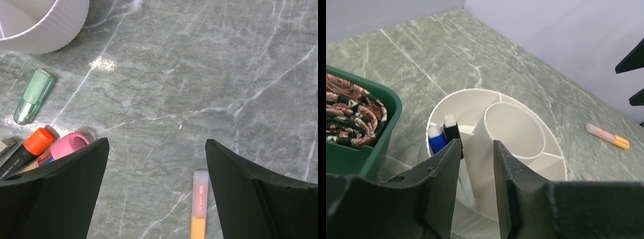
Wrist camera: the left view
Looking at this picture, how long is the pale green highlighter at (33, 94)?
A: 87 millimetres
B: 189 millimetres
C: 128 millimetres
A

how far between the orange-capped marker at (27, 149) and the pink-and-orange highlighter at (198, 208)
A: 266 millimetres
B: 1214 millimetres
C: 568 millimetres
A

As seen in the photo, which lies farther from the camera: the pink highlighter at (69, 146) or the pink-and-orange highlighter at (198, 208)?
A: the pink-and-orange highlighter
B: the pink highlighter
A

